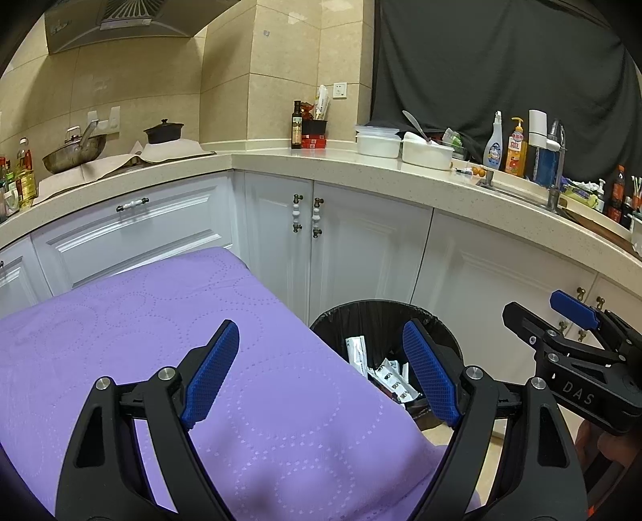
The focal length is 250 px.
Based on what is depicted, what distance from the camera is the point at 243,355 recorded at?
26.9 centimetres

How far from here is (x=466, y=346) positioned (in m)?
0.55

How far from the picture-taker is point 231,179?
2.957 feet

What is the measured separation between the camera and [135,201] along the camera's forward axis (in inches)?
23.85

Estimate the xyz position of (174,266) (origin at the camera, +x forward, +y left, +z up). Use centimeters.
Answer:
(43.1, 29.4, -1.4)

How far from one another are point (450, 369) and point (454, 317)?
567mm

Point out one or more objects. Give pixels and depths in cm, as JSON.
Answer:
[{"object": "purple cloth", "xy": [168, 328], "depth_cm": 28.8}, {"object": "white packets", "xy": [385, 368], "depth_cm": 47.9}, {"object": "bin", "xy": [362, 316], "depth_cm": 49.5}]

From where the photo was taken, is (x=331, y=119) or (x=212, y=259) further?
(x=331, y=119)

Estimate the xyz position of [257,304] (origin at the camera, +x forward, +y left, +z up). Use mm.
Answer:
(359, 98, -67)

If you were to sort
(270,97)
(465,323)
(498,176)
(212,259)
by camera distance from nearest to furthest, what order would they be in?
1. (212,259)
2. (465,323)
3. (498,176)
4. (270,97)

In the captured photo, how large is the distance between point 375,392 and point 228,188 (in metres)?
0.91

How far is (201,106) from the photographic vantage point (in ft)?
3.61

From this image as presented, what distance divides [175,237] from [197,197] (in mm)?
165

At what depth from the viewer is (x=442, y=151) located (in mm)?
645

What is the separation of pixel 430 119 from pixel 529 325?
3.597 ft

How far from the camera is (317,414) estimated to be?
0.690 ft

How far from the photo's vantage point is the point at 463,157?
86.5 centimetres

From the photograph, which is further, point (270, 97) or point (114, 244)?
point (270, 97)
